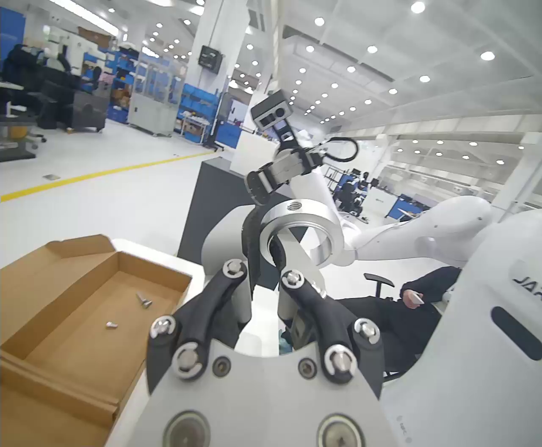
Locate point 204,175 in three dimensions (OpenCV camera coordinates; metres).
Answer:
(-0.343, -0.297, 1.167)

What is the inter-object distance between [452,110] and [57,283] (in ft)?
27.365

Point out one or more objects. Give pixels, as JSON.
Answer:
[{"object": "ring", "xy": [302, 230]}]

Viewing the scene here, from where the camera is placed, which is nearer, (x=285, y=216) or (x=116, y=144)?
(x=285, y=216)

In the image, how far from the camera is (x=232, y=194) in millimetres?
1198

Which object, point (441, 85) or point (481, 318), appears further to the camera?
point (441, 85)

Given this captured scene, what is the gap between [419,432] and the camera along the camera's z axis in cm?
26.4

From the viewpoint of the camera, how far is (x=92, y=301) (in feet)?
1.501

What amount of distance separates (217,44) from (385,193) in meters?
6.373

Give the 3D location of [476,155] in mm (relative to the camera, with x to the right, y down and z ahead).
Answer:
(6255, -2074, 5477)

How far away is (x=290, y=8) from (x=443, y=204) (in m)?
7.112

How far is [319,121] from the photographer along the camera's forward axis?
6.956m

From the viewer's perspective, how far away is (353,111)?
22.174 feet

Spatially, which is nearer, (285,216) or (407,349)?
(285,216)

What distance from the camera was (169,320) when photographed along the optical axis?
0.073m

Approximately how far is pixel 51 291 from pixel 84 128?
4884mm

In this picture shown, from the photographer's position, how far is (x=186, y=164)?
434.0cm

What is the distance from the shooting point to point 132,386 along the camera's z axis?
313mm
